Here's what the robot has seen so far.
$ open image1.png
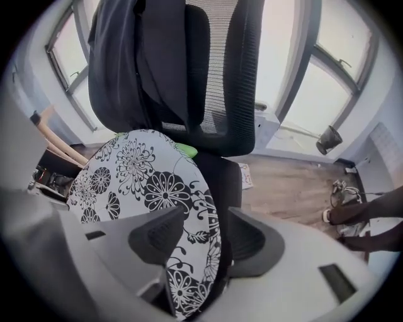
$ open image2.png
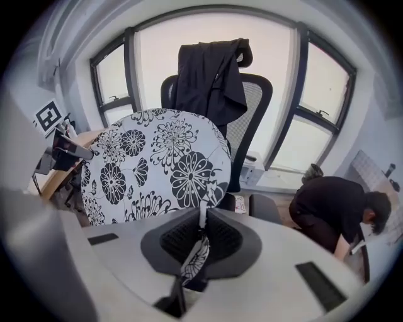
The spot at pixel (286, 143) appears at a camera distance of 0.864m.
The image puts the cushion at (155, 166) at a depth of 0.163m.
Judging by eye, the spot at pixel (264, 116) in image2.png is 0.770m from the camera.
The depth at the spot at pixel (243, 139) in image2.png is 0.356m.
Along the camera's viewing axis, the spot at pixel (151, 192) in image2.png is 0.149m out.
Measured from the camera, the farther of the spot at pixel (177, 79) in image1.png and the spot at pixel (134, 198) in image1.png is the spot at pixel (134, 198) in image1.png.
